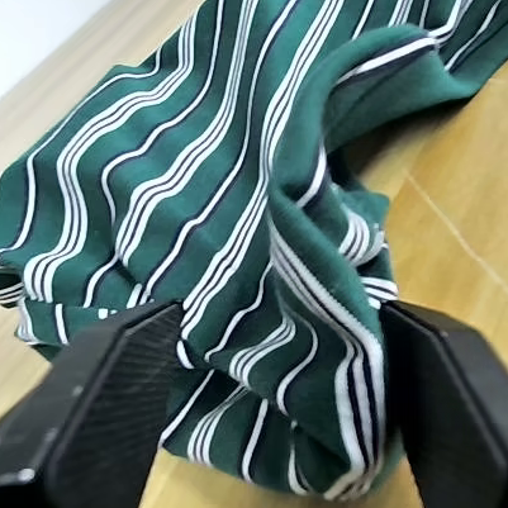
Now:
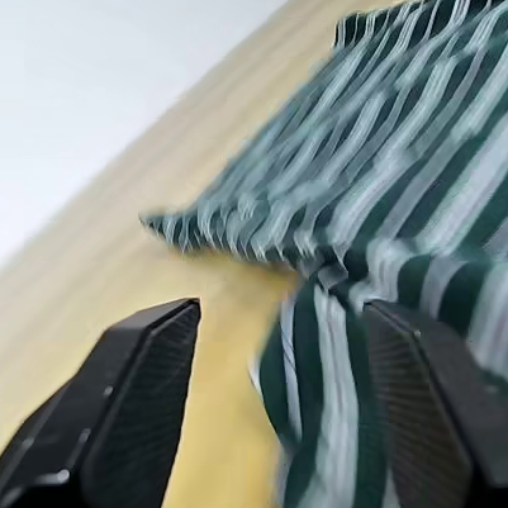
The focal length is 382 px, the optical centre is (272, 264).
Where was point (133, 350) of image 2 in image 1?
on the gripper
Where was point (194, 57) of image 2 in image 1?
[6, 45]
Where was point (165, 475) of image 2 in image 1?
on the gripper
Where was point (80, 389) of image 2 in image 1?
on the gripper
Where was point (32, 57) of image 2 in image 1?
out of view
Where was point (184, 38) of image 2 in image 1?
out of view
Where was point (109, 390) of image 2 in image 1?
on the gripper
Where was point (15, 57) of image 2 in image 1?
out of view
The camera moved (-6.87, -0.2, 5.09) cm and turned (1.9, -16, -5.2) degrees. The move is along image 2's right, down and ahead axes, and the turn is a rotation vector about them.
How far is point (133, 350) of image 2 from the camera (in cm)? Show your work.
In image 1: it moves with the camera, so can't triangulate
Estimated depth ≈ 6.8 cm
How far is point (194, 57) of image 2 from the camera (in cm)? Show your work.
In image 1: (6, 45)
Lens distortion: small
Without the rotation = (6, 45) rotated by (-1.9, 16, 5.2) degrees = (161, 72)
Parallax in x = 161 − 194 = -33 px
Pixels from centre = 161 − 272 = -111 px
Depth = (focal length × move right − pixels from centre × move ahead) ÷ parallax = (382 × (-6.87) − (-111) × 5.09) ÷ (-33) = (-2624.34 − (-564.99)) ÷ (-33) = -2059.35 ÷ (-33) = 62.4 cm
